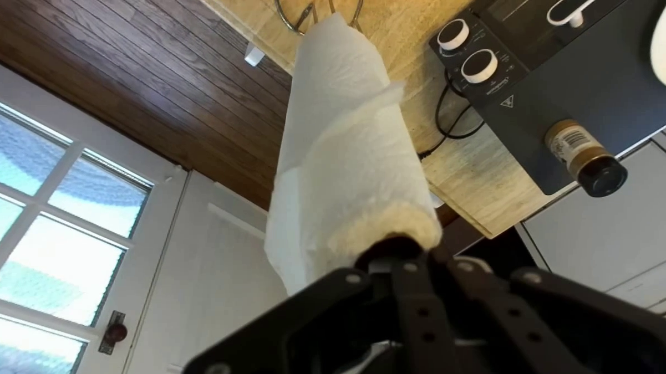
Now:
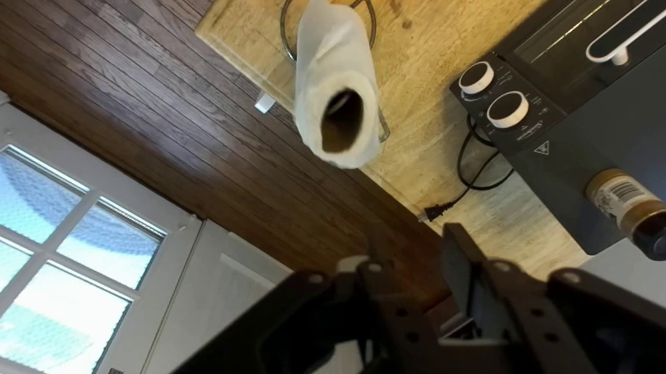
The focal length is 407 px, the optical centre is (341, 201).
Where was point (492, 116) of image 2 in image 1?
[466, 72]
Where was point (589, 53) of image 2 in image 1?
[549, 16]
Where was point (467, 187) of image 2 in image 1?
[444, 136]
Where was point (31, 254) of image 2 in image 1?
[23, 206]
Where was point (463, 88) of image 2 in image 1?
[441, 45]
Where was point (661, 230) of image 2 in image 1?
[599, 171]
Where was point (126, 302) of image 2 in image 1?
[121, 250]
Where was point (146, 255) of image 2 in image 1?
[134, 206]
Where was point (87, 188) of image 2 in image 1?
[71, 140]
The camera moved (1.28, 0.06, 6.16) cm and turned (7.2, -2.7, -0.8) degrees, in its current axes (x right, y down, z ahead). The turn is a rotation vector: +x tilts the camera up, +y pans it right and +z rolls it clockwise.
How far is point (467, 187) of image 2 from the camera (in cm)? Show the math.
Match in image 1: (444, 136)
Lens distortion: small
Without the rotation = (444, 136) rotated by (-7.2, 2.7, 0.8) degrees = (464, 189)
Disparity in x = 464 - 467 = -3 px, too small to triangulate
Depth ≈ 69.9 cm
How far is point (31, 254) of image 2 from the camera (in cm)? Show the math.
Match in image 1: (23, 206)
Lens distortion: small
Without the rotation = (23, 206) rotated by (-7.2, 2.7, 0.8) degrees = (50, 252)
Disparity in x = 50 - 31 = 19 px
Pixels from centre = 50 - 341 = -291 px
Depth = (focal length × move right - pixels from centre × move ahead) / disparity = (407 × 1.28 - (-291) × 6.16) / 19 = (520.96 - (-1792.56)) / 19 = 2313.52 / 19 = 121.8 cm
